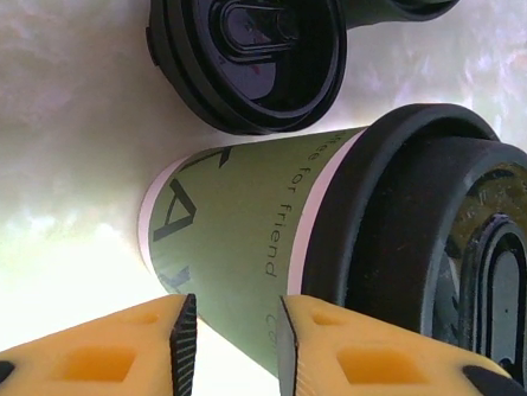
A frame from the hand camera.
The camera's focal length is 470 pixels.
<question>In a mirrored copy of this image, which would be further left, the black lid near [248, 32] or the green-walled paper cup?</question>
<answer>The green-walled paper cup</answer>
<question>In standard image pixel coordinates, would the check x(the black lid) > x(the green-walled paper cup) pass?</question>
<answer>No</answer>
<question>Rebuilding this photo as paper cutout layers, should the black lid be placed in front of the green-walled paper cup?</question>
<answer>No</answer>
<question>Scanning the photo from top to bottom, do you reach the green-walled paper cup after the black lid?</question>
<answer>Yes</answer>
<question>A scan reads the image's pixels row by row starting from the bottom. Which does it reach first, the black lid or the green-walled paper cup?</question>
<answer>The green-walled paper cup</answer>
